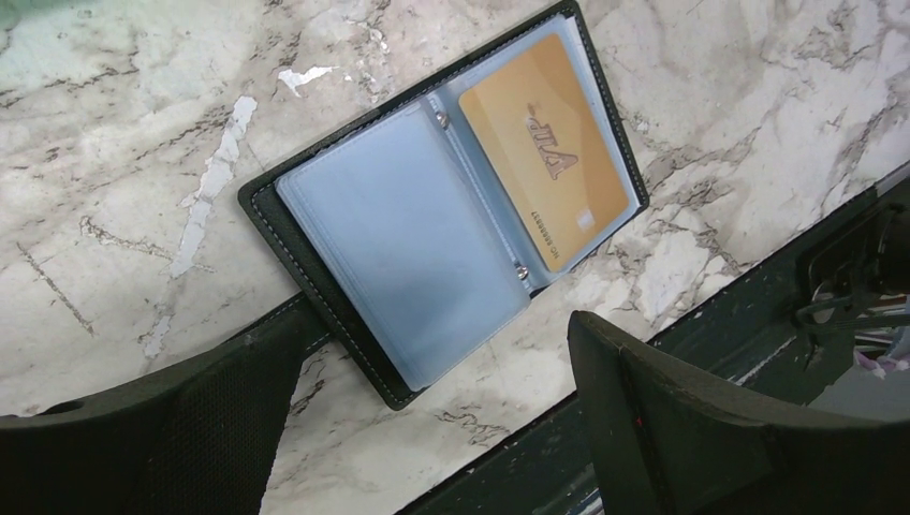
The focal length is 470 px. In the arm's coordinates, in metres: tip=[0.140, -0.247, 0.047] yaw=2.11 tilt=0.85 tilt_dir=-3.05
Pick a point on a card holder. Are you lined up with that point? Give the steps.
Card holder: pixel (399, 238)
Where the gripper would land if it went straight down: (404, 303)
Error right in the image ≈ -0.002 m
Error up in the image ≈ 0.024 m
Image right, in the arm's axes = (cos(yaw), sin(yaw)) = (cos(2.11), sin(2.11)) = (-0.513, 0.858)
Image up, in the arm's axes = (-sin(yaw), cos(yaw)) = (-0.858, -0.513)
Move = error right * image right + error up * image up = -0.002 * (-0.513, 0.858) + 0.024 * (-0.858, -0.513) = (-0.020, -0.014) m
New position = tip + move = (0.140, -0.247) + (-0.020, -0.014) = (0.120, -0.261) m
Distance to move = sqrt((-0.020)^2 + (-0.014)^2) = 0.024 m
Lined up (within 0.02 m)? 0.024 >= 0.02, so no
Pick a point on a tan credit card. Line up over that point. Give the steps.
Tan credit card: pixel (546, 150)
Where the gripper would land if it went straight down: (404, 303)
Error right in the image ≈ 0.062 m
Error up in the image ≈ 0.059 m
Image right, in the arm's axes = (cos(yaw), sin(yaw)) = (cos(2.11), sin(2.11)) = (-0.513, 0.858)
Image up, in the arm's axes = (-sin(yaw), cos(yaw)) = (-0.858, -0.513)
Move = error right * image right + error up * image up = 0.062 * (-0.513, 0.858) + 0.059 * (-0.858, -0.513) = (-0.082, 0.023) m
New position = tip + move = (0.140, -0.247) + (-0.082, 0.023) = (0.058, -0.224) m
Distance to move = sqrt((-0.082)^2 + 0.023^2) = 0.085 m
Lined up to begin with (within 0.02 m)? 0.085 >= 0.02, so no
